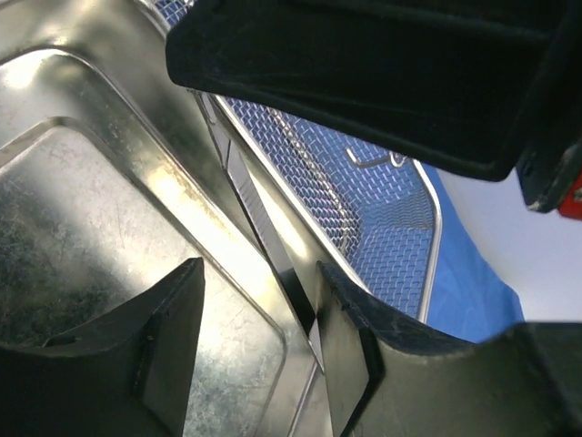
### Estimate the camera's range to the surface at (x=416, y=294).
That's 25.8 cm.

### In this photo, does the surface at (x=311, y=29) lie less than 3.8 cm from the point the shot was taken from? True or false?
False.

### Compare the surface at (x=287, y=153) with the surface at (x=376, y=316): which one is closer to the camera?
Should be the surface at (x=376, y=316).

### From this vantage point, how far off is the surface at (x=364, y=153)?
I'd say 28.6 cm.

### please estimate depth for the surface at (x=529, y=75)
I'd say 6.4 cm.

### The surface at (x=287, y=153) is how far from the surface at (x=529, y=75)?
That's roughly 21.7 cm.

